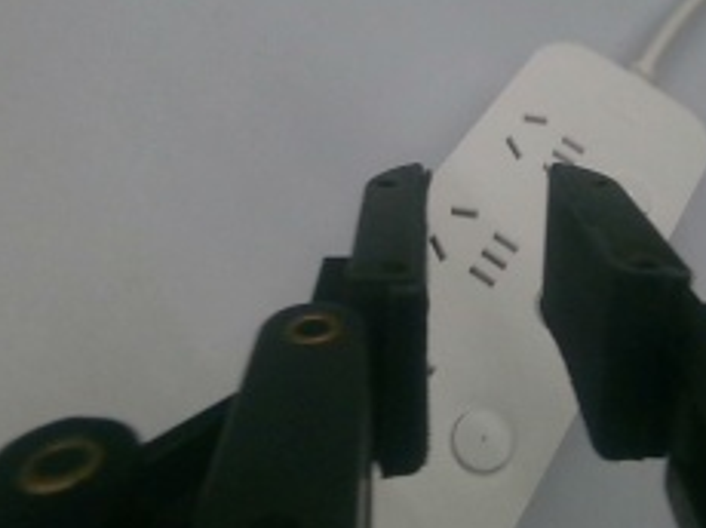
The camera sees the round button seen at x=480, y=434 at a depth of six inches.
